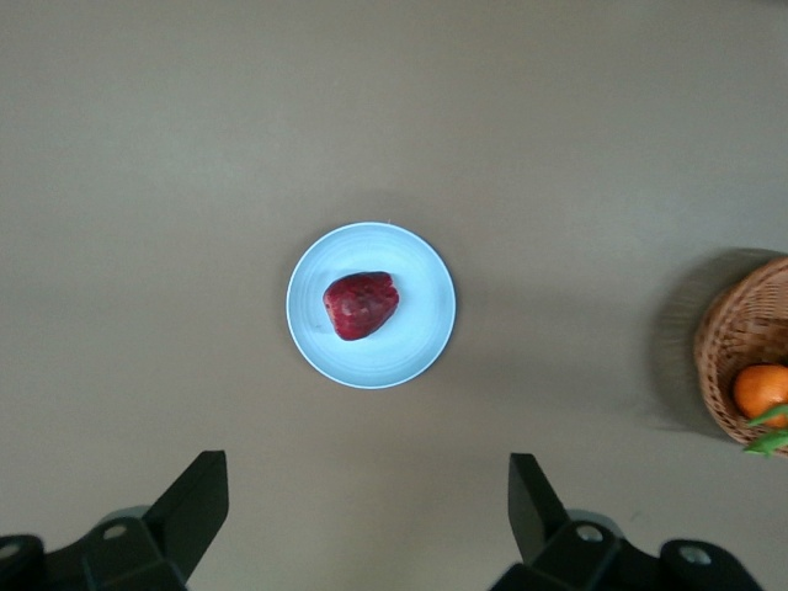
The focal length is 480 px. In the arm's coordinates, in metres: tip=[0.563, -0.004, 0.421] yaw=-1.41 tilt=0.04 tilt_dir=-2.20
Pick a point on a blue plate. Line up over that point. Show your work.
Blue plate: pixel (406, 345)
Where the gripper would land: (378, 317)
Offset right in the image ≈ 0.034 m
Offset up in the image ≈ -0.043 m
Image right, in the arm's axes = (cos(yaw), sin(yaw)) = (cos(-1.41), sin(-1.41)) = (0.160, -0.987)
Image up, in the arm's axes = (-sin(yaw), cos(yaw)) = (0.987, 0.160)
Move = offset right · image right + offset up · image up = 0.034 · (0.160, -0.987) + (-0.043) · (0.987, 0.160) = (-0.037, -0.040) m
Goal = tip + move = (0.563, -0.004) + (-0.037, -0.040) = (0.526, -0.044) m
Length of the move = √((-0.037)² + (-0.040)²) = 0.054 m
Lined up already (within 0.02 m)? 0.054 ≥ 0.02, so no
